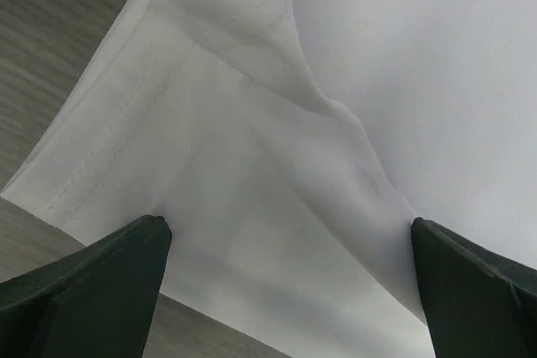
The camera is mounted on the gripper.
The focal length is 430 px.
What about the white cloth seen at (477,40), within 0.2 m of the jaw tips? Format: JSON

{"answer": true}

